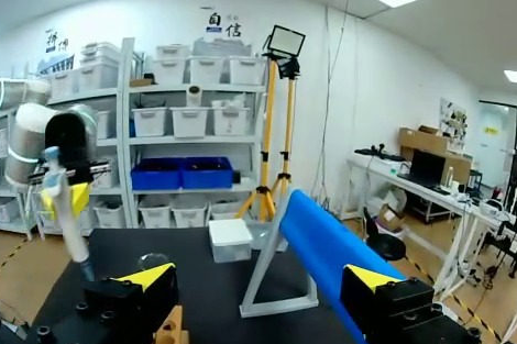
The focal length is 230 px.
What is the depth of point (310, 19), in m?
2.131
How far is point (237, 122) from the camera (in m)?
1.795
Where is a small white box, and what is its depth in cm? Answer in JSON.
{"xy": [230, 236], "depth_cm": 59.7}
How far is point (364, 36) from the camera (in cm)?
234.4
